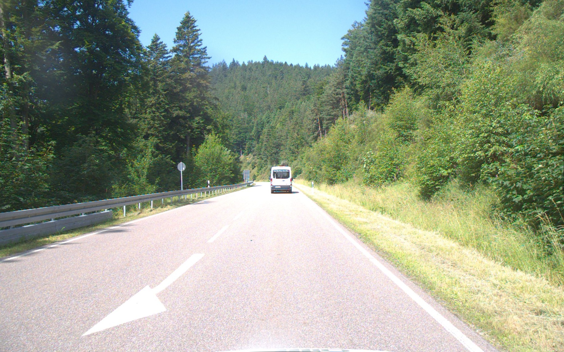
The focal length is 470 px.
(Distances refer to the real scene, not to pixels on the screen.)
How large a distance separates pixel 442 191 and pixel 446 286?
38.0ft

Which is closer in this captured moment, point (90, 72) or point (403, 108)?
point (403, 108)

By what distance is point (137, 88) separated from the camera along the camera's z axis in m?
41.1

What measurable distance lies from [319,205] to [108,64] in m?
22.8

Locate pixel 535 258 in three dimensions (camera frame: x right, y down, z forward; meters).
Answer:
(4.20, 1.38, 7.98)

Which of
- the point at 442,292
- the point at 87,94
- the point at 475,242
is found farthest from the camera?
the point at 87,94

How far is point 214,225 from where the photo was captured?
15563 millimetres

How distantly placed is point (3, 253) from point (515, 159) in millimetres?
11243

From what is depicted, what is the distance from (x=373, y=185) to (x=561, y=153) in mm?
20297

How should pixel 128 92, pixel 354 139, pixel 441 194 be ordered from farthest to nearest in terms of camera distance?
1. pixel 354 139
2. pixel 128 92
3. pixel 441 194

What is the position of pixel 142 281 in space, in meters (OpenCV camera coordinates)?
(-2.13, 1.53, 7.01)

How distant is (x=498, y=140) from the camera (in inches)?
566

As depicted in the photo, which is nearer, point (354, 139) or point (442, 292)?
point (442, 292)

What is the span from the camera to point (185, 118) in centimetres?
7935

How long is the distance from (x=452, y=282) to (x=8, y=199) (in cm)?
1449

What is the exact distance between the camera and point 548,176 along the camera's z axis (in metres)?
8.88

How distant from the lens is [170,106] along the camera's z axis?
7433 centimetres

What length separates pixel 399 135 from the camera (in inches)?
1297

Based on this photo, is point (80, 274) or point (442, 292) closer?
point (442, 292)

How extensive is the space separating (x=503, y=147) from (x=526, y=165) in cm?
319

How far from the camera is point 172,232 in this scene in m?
13.3

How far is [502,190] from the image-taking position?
13396 mm

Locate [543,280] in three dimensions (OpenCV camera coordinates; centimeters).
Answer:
(392, 156, 724)
